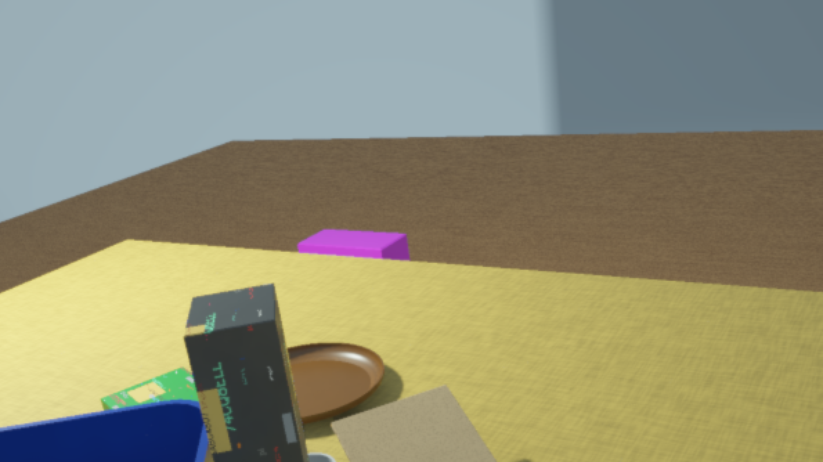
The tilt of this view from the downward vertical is 73°.
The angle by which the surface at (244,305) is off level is 0°.
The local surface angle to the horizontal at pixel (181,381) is 0°.
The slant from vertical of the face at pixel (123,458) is 0°.
